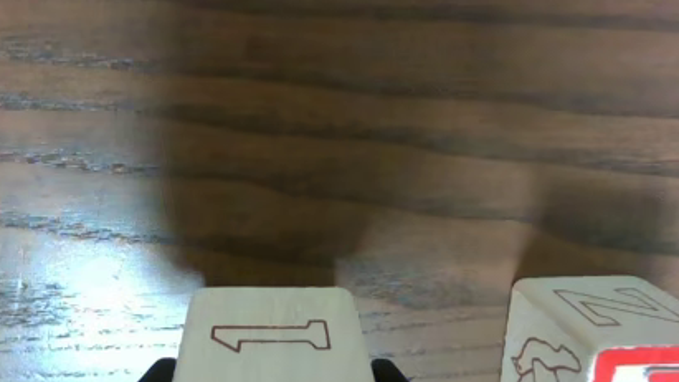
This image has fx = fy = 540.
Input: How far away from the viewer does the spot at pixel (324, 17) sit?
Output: 10.5 centimeters.
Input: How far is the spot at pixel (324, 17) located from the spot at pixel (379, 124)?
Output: 2.4 centimeters.
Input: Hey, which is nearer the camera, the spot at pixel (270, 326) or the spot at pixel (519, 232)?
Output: The spot at pixel (270, 326).
